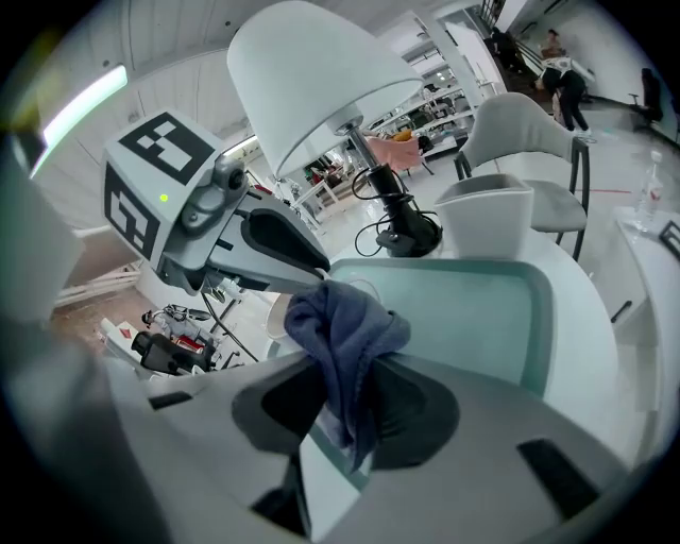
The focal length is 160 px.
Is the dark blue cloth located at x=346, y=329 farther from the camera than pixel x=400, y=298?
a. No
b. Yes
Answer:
a
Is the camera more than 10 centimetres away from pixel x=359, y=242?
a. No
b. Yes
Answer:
b
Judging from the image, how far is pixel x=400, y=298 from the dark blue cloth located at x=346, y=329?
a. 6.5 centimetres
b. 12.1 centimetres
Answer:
b
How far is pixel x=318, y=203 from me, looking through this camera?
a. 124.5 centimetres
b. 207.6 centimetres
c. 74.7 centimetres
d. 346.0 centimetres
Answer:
d
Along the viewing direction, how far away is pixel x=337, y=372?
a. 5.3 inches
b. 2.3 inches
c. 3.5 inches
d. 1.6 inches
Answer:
c
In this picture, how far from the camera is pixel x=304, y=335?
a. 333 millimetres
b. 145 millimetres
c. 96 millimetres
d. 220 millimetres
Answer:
c
